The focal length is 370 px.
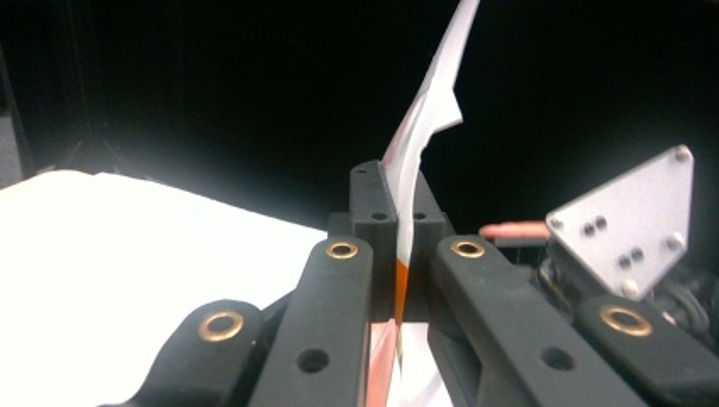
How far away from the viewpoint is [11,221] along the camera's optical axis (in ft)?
0.66

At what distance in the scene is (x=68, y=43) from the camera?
1038mm

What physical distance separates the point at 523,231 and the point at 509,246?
13 mm

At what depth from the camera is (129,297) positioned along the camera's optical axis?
217mm

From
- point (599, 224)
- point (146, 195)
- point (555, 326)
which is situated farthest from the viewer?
point (146, 195)

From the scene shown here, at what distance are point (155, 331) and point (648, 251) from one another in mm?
269

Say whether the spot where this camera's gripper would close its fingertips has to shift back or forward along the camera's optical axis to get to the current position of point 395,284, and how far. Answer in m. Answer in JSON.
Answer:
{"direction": "back", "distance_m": 0.024}

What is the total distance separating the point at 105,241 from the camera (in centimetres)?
22.2

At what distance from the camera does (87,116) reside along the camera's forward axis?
1.13m

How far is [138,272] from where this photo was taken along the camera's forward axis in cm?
22.2

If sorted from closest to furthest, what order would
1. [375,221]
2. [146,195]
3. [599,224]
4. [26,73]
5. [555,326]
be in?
1. [555,326]
2. [375,221]
3. [599,224]
4. [146,195]
5. [26,73]

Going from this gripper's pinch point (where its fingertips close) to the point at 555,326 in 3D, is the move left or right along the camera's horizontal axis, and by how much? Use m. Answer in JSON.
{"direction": "right", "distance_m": 0.020}

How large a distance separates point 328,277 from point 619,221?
183 mm

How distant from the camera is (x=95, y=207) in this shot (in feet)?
0.74

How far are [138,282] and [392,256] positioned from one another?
0.20m

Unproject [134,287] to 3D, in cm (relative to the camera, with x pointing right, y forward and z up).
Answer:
(-13.5, 21.9, -5.0)

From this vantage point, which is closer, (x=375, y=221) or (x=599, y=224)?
(x=375, y=221)

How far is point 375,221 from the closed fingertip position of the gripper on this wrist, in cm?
2.9

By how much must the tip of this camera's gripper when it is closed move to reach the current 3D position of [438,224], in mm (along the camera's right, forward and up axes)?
(8, -27, -3)

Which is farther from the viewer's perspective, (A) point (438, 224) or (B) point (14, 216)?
(B) point (14, 216)

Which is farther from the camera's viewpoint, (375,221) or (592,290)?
(592,290)

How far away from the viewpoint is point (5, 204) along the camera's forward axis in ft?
0.67

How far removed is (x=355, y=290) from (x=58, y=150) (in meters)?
1.45

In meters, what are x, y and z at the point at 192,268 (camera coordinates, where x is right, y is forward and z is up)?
(-0.104, 0.228, -0.040)

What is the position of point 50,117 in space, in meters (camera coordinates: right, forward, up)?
(-0.923, 1.088, 0.257)

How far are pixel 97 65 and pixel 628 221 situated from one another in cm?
133.6

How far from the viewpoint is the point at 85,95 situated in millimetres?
1096
